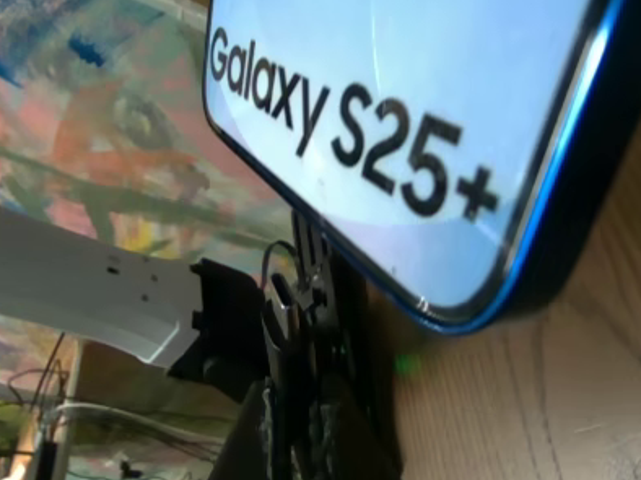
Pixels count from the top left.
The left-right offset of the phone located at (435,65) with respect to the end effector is 1.3 cm right.
